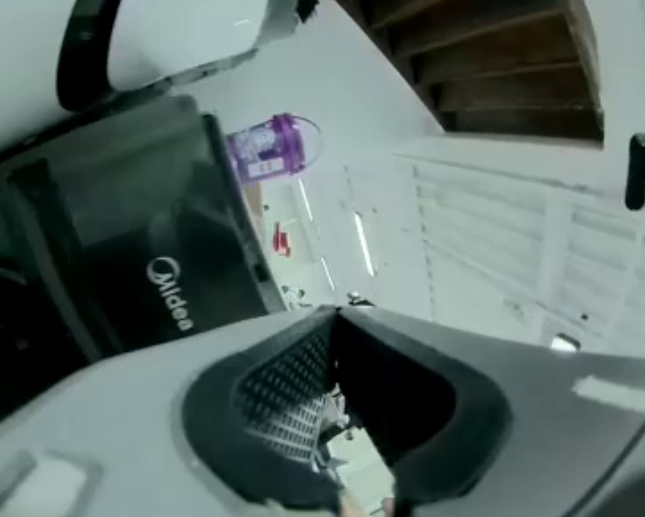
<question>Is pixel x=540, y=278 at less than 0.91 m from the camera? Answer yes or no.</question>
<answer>no</answer>
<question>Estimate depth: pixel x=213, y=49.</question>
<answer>About 0.38 m.</answer>
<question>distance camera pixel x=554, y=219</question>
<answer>It's 1.36 m away.</answer>
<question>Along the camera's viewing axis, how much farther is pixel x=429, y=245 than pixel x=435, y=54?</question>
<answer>Just about 1.92 m.</answer>
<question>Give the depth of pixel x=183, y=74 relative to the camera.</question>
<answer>Maybe 0.90 m.</answer>
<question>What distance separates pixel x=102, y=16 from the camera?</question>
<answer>About 0.22 m from the camera.</answer>
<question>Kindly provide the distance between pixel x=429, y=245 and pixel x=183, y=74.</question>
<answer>Around 3.12 m, point to point.</answer>
